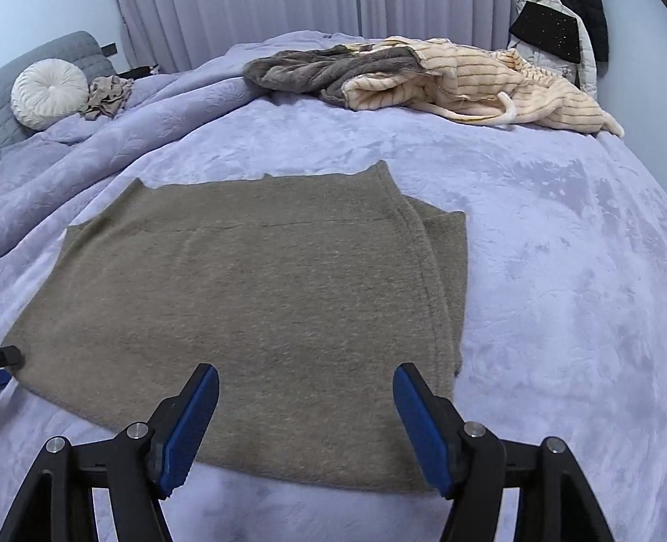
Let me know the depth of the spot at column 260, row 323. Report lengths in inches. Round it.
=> about 8in
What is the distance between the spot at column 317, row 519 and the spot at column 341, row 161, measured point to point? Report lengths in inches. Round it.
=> about 14in
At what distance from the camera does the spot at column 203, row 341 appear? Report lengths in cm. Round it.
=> about 21cm
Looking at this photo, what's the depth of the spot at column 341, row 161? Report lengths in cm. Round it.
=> about 35cm
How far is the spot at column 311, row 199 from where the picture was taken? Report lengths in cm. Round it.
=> about 30cm
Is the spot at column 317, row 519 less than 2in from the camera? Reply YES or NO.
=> NO
